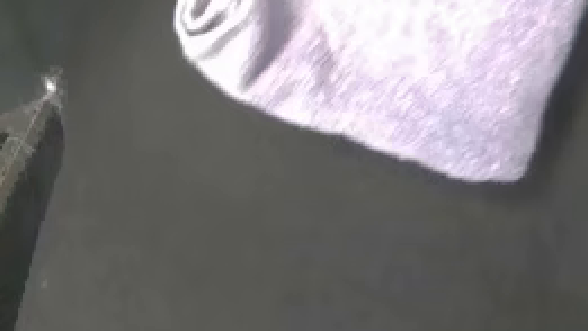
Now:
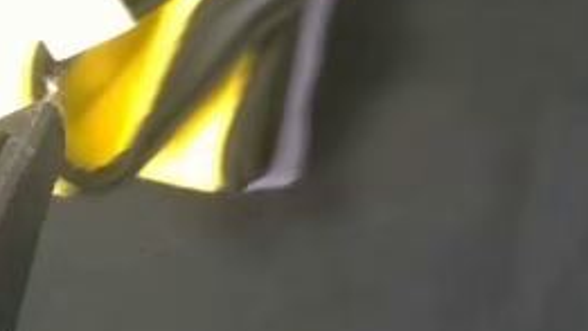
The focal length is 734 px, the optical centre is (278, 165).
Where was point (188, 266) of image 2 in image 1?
[382, 240]
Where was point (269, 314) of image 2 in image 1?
[458, 301]
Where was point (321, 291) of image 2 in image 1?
[518, 288]
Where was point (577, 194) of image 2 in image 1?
out of view
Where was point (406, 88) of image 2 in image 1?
out of view
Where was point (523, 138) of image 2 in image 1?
out of view
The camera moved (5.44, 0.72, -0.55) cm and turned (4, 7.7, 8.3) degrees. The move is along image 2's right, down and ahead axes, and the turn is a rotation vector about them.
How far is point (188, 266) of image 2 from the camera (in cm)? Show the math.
Same point in image 1: (382, 240)
Lens distortion: small
With the camera's turn undone = (382, 240) rotated by (-4, -7.7, -8.3) degrees = (297, 282)
Parallax in x = 297 - 188 = 109 px
Pixels from centre = 297 - 278 = 19 px
Depth = (focal length * move right - pixels from centre * move ahead) / parallax = (734 * 5.44 - 19 * (-0.55)) / 109 = (3992.96 - (-10.45)) / 109 = 4003.41 / 109 = 36.7 cm
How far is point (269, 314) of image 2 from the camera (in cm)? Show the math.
Same point in image 1: (458, 301)
Lens distortion: small
With the camera's turn undone = (458, 301) rotated by (-4, -7.7, -8.3) degrees = (379, 330)
Parallax in x = 379 - 269 = 110 px
Pixels from centre = 379 - 278 = 101 px
Depth = (focal length * move right - pixels from centre * move ahead) / parallax = (734 * 5.44 - 101 * (-0.55)) / 110 = (3992.96 - (-55.55)) / 110 = 4048.51 / 110 = 36.8 cm
